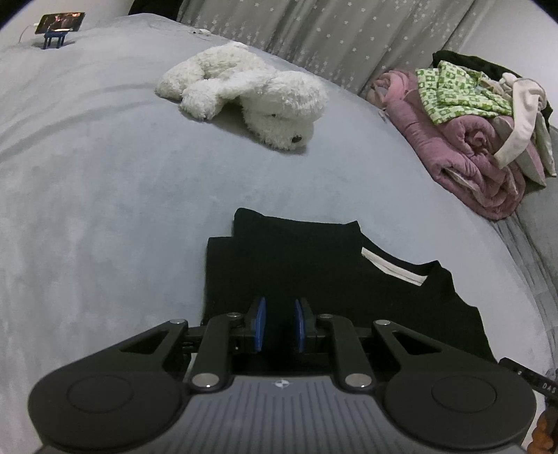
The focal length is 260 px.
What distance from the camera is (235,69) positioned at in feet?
1.10

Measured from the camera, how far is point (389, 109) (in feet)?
3.49

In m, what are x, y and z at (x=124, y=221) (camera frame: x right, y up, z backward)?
(-0.122, 0.017, -0.176)

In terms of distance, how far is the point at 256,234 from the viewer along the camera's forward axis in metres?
0.21

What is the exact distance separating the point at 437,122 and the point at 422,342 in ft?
2.96

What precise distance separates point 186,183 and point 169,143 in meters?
0.07

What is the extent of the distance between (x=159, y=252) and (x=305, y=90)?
279 mm

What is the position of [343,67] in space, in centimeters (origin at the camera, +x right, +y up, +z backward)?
(50.7, 142.6, -173.2)

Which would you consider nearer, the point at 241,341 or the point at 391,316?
the point at 241,341

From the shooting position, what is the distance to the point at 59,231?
141 millimetres

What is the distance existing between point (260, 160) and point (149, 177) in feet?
0.48

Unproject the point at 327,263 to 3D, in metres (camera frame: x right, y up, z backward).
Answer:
(0.041, -0.018, -0.228)

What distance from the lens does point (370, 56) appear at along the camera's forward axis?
162.1 cm

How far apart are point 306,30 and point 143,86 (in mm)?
1877

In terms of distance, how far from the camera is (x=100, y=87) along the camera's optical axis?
275mm

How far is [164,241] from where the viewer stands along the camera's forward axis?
0.18 metres

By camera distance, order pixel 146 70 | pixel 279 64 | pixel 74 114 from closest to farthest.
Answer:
pixel 74 114 < pixel 146 70 < pixel 279 64

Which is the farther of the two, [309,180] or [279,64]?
[279,64]

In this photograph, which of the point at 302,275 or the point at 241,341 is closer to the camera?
the point at 241,341

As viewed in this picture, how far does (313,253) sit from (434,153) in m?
0.74

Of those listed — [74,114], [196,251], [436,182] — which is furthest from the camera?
[436,182]

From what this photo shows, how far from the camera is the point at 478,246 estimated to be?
0.54 metres

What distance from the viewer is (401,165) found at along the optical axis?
614mm
